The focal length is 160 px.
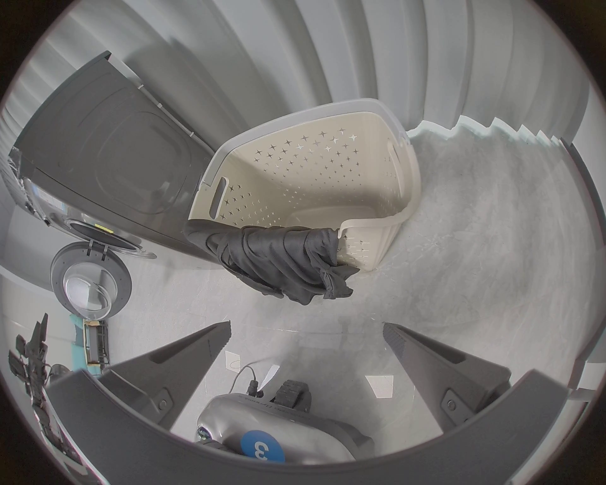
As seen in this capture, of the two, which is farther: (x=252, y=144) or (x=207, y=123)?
(x=207, y=123)

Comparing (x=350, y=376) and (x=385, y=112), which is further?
(x=350, y=376)

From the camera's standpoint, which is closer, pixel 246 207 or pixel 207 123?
pixel 246 207

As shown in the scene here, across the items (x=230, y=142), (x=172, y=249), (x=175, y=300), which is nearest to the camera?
(x=230, y=142)

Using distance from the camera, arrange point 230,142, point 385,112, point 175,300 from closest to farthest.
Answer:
point 385,112
point 230,142
point 175,300

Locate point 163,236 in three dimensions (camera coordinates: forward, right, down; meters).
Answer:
(0.363, -0.383, -0.016)

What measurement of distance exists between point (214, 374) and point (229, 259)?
25.97 inches

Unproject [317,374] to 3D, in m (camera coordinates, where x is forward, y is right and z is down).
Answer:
(0.410, 0.042, 0.400)

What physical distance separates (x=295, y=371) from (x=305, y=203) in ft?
1.85

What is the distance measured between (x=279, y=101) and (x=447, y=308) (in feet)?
2.97

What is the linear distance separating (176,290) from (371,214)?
104.6cm

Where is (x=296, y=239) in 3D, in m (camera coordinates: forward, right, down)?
(0.213, -0.009, -0.003)

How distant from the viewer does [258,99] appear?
48.4cm

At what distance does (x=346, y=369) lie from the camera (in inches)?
15.32

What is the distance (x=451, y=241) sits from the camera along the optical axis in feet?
1.28

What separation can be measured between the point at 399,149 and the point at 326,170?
9.51 inches

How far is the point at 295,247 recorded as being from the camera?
21.4 centimetres

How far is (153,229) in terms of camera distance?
13.28 inches

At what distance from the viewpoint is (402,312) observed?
38.9cm

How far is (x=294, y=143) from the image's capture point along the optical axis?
33.5 centimetres

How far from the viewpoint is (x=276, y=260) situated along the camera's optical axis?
0.24 m

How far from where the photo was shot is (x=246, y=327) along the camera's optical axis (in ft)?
1.79

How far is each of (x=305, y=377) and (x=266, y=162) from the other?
637 millimetres
